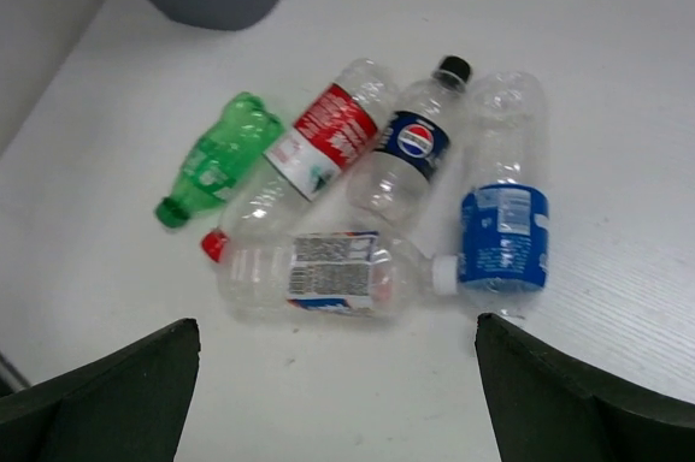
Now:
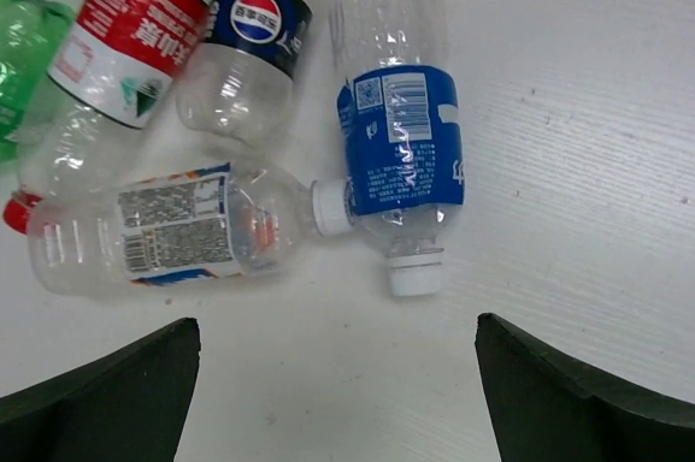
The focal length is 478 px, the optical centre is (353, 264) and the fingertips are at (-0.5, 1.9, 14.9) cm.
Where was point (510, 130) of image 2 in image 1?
[586, 244]
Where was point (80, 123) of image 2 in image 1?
[275, 189]
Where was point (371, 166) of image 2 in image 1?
[482, 246]
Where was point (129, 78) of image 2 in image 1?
[317, 166]
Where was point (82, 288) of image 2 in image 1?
[247, 300]
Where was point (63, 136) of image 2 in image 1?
[260, 196]
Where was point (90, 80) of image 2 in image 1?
[292, 163]
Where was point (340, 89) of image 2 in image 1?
[466, 194]
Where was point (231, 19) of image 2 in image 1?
[398, 139]
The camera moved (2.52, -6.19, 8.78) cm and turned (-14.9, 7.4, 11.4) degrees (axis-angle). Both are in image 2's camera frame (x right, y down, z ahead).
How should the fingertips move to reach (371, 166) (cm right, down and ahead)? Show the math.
In image 1: (482, 246)
Lens distortion: small
Without the rotation = (482, 246) rotated by (14.9, -7.4, -11.4) degrees = (404, 100)
Disparity in y = 100 - 166 = -66 px
Pixels from centre = 100 - 264 = -164 px
Depth = (focal length · move down - pixels from centre · move ahead) / disparity = (478 · (-6.19) - (-164) · 8.78) / (-66) = (-2958.82 - (-1439.92)) / (-66) = -1518.9 / (-66) = 23.0 cm
Right of the camera = (x - centre x) · depth / focal length = (371 - 353) · 23.0 / 478 = 0.9 cm
Down from the camera = (y - centre y) · depth / focal length = (166 - 264) · 23.0 / 478 = -4.7 cm
Offset = (right, down, depth) - fingertips = (0.9, -4.7, 23.0) - (-0.5, 1.9, 14.9) = (1.4, -6.6, 8.1) cm
Would the fingertips close on that exact spot? no
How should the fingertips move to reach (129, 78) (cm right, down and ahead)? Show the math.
In image 1: (317, 166)
Lens distortion: small
Without the rotation = (317, 166) rotated by (14.9, -7.4, -11.4) degrees = (213, 40)
Disparity in x = 213 - 129 = 84 px
Pixels from centre = 213 - 353 = -140 px
Depth = (focal length · move right - pixels from centre · move ahead) / disparity = (478 · 2.52 - (-140) · 8.78) / 84 = (1204.56 - (-1229.2)) / 84 = 2433.76 / 84 = 29.0 cm
Right of the camera ≈ -13.8 cm
Down from the camera ≈ -11.4 cm
Offset = (right, down, depth) - fingertips = (-13.8, -11.4, 29.0) - (-0.5, 1.9, 14.9) = (-13.3, -13.3, 14.1) cm
Would the fingertips close on that exact spot? no
